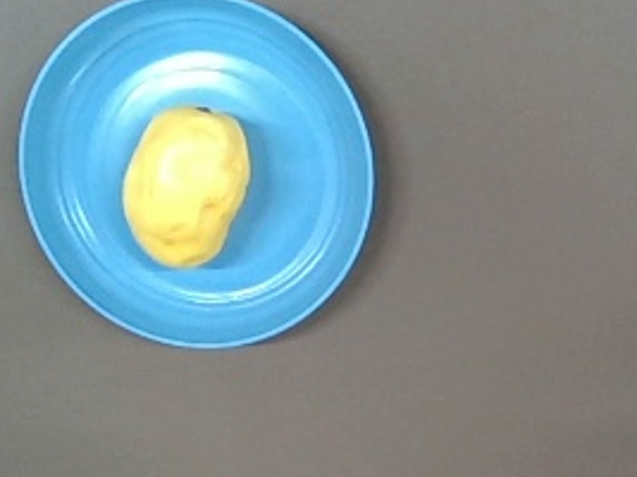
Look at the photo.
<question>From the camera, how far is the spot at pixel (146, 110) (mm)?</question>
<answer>The depth is 557 millimeters.</answer>
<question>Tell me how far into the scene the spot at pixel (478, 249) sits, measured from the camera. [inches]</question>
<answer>That's 22 inches.</answer>
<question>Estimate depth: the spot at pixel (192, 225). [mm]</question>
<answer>About 522 millimeters from the camera.</answer>
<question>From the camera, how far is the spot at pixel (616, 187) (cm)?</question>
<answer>It's about 53 centimeters away.</answer>
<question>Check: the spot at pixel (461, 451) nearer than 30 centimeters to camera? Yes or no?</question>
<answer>no</answer>
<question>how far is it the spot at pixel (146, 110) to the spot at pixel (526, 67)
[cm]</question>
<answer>It comes to 22 centimeters.</answer>
